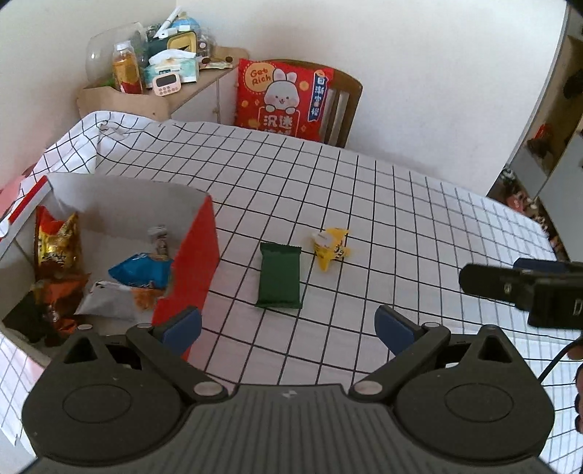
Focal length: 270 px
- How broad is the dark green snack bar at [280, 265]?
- 4.6 cm
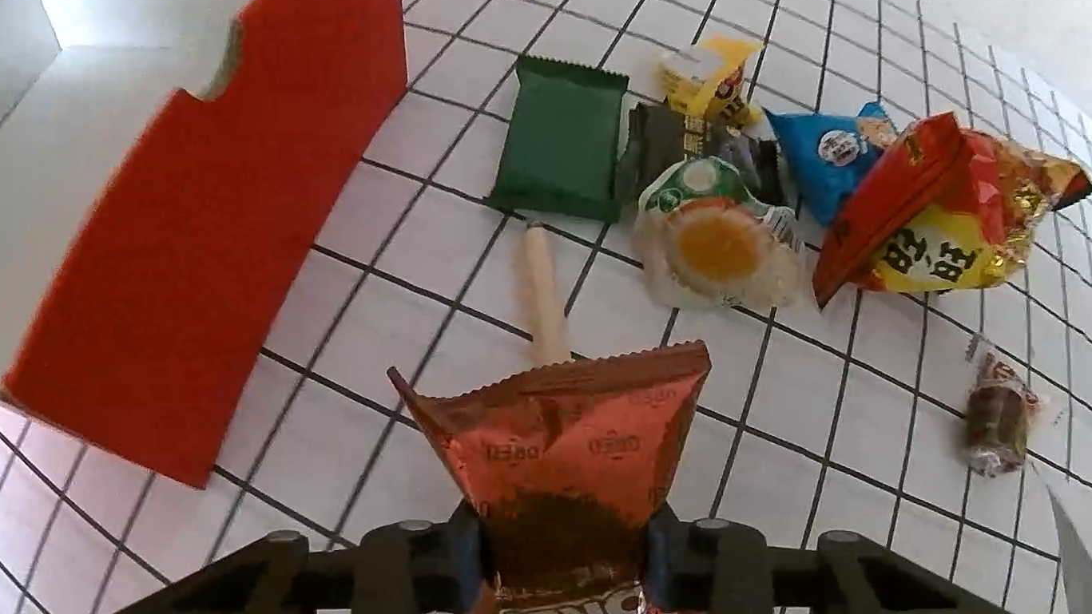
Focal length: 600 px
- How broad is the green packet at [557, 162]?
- 4.6 cm
